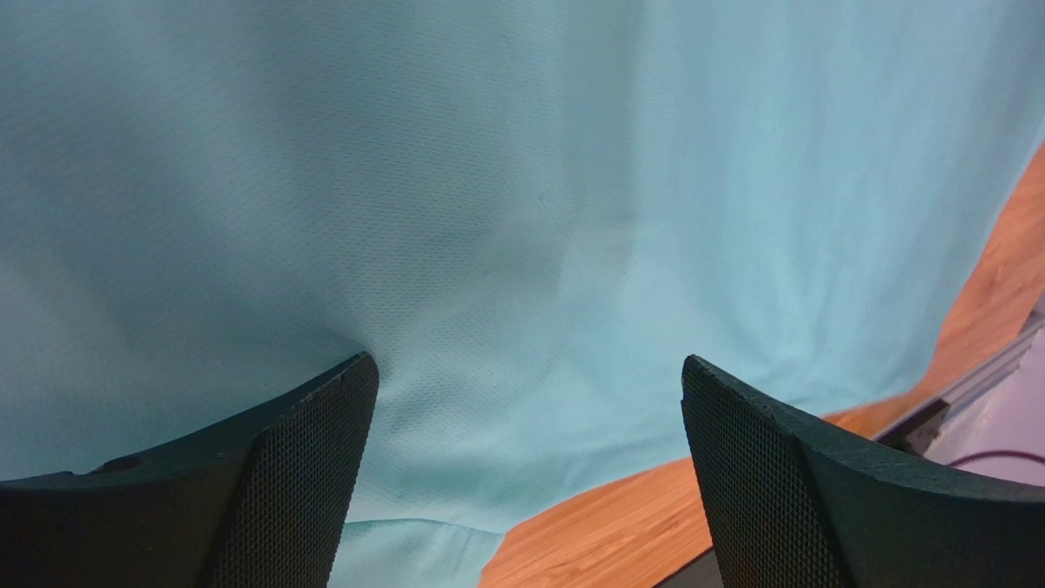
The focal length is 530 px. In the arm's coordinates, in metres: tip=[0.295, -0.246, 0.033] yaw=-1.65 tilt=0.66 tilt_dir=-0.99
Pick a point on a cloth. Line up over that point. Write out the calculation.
Cloth: pixel (539, 194)
Spot straight below the gripper: (484, 325)
Offset right in the image ≈ 0.019 m
Offset up in the image ≈ 0.040 m
Image right, in the arm's axes = (cos(yaw), sin(yaw)) = (cos(-1.65), sin(-1.65)) = (-0.079, -0.997)
Image up, in the arm's axes = (-sin(yaw), cos(yaw)) = (0.997, -0.079)
Move = offset right × image right + offset up × image up = 0.019 × (-0.079, -0.997) + 0.040 × (0.997, -0.079) = (0.038, -0.022) m
Goal = tip + move = (0.295, -0.246) + (0.038, -0.022) = (0.333, -0.268) m
Distance to move = √(0.038² + (-0.022)²) = 0.044 m
Lined up to begin with (within 0.02 m)? 0.044 ≥ 0.02, so no
